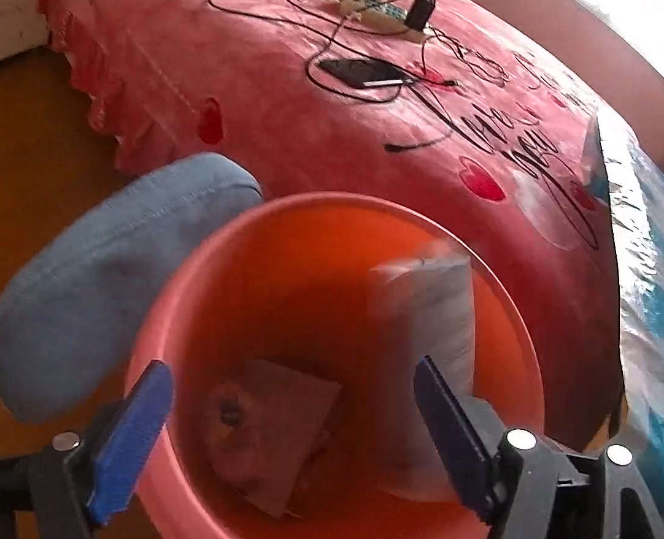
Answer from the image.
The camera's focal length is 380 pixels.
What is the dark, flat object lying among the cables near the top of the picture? A phone
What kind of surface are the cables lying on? A pink cloth with hearts and writing
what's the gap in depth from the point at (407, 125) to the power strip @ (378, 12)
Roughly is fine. Approximately 0.22 metres
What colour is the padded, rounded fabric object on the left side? Greyish blue
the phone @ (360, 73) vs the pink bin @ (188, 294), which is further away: The phone
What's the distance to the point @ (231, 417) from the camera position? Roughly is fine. Approximately 0.25 metres
